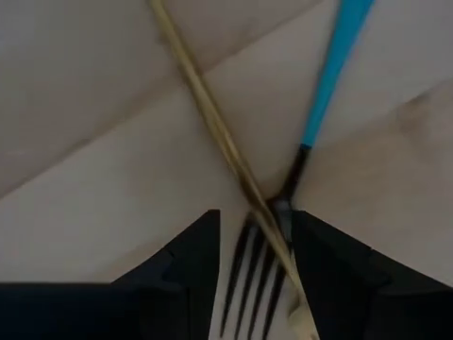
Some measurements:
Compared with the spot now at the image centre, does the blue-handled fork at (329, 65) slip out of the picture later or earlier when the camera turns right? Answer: later
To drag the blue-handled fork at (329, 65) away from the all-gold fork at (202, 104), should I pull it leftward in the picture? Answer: no
